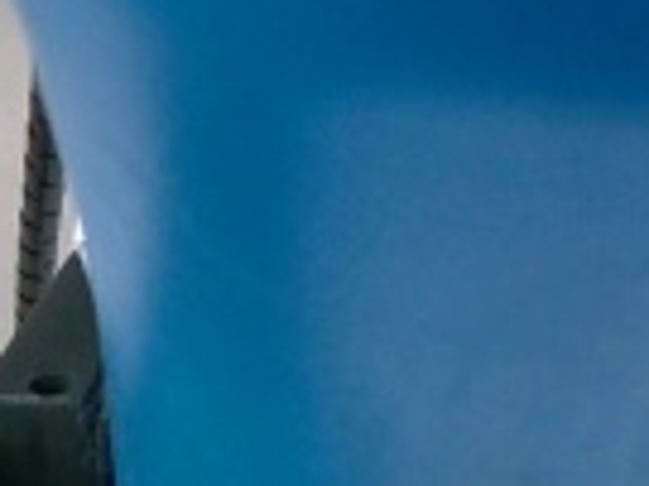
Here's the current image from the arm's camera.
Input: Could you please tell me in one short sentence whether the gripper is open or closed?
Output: I can't tell, because too little of the gripper is in view.
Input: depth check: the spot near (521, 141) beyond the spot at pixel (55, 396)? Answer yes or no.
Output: no
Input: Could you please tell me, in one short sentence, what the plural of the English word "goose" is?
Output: The plural of "goose" is "geese".
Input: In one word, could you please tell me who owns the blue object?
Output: Unknown
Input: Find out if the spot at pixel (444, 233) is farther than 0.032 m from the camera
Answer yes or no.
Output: yes
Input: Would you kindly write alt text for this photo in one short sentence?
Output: A blurry close-up of a smooth blue surface, with a dark pointed gripper part at the lower left.
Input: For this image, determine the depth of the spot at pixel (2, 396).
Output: Close to 0.078 m.
